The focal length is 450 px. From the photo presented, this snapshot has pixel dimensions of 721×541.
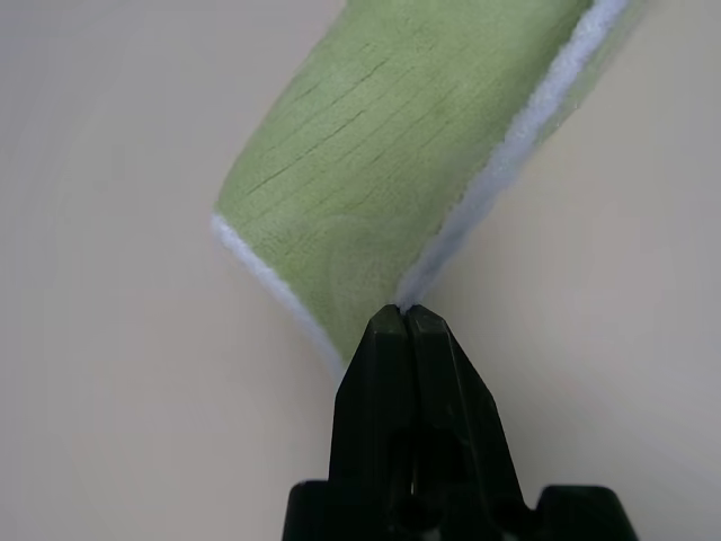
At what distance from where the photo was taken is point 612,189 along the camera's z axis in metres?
0.204

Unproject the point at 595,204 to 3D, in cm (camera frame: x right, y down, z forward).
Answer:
(10.8, -3.1, 20.5)

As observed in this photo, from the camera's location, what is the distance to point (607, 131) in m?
0.207

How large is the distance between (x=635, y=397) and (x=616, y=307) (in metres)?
0.040

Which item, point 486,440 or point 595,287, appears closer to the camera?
point 486,440

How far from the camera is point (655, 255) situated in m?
0.196

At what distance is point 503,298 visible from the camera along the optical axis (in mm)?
213

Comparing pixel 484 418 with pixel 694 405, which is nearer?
pixel 484 418

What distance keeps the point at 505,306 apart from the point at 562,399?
4.9 cm

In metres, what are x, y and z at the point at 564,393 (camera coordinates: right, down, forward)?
(0.092, 0.055, 0.202)

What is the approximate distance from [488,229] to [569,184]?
0.042 metres

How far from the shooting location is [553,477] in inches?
7.79

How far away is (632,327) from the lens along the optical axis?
0.642 ft

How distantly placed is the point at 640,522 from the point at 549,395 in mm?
60

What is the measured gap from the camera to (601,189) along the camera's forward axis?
0.205 metres

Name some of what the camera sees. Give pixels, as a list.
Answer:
- towel (393,158)

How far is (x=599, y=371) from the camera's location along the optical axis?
0.650 ft
